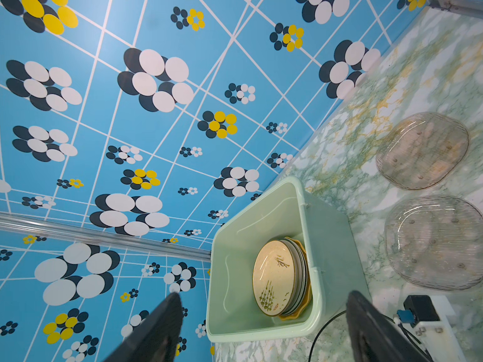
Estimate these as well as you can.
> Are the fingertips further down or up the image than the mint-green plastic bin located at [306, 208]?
Down.
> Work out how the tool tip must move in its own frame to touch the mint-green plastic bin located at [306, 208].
Right: 0.087 metres, down: 0.119 metres, forward: 0.260 metres.
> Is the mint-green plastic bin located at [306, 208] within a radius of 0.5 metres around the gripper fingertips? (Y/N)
Y.
